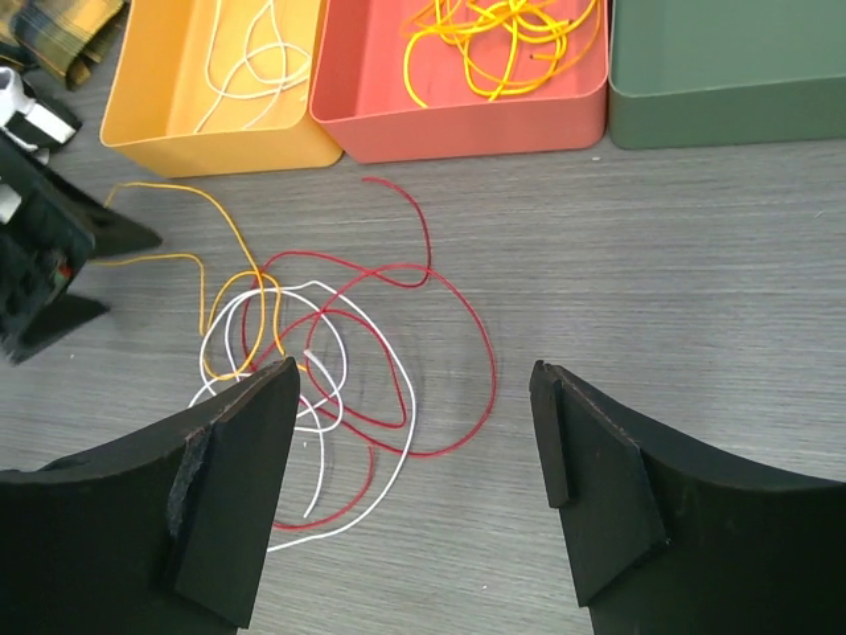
Q1. In a selfie-style mirrored version of this photo, is the yellow bin at <163, 95> on the left side?
A1. No.

Q2. Suppose you trimmed away the right half of the picture. Would most of the yellow bin at <163, 95> remain?
A2. Yes.

